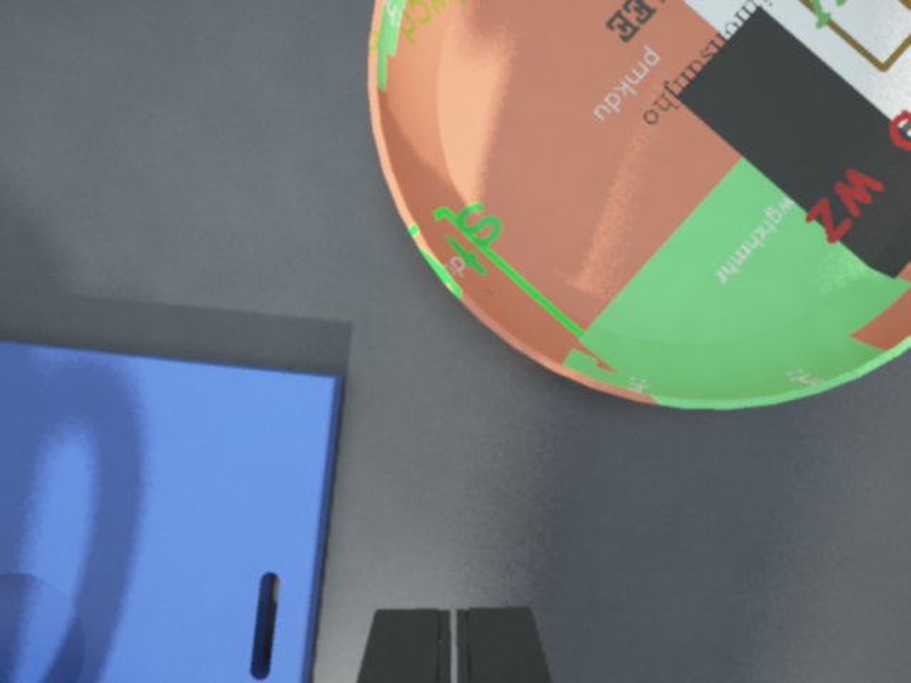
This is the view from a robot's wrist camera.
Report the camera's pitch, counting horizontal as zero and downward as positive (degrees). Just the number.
87
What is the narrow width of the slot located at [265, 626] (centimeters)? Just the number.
0.4
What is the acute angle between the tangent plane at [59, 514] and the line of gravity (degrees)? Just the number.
90
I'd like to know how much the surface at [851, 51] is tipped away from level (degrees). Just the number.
0
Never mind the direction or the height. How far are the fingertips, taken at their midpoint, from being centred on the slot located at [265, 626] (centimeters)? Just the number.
4.0
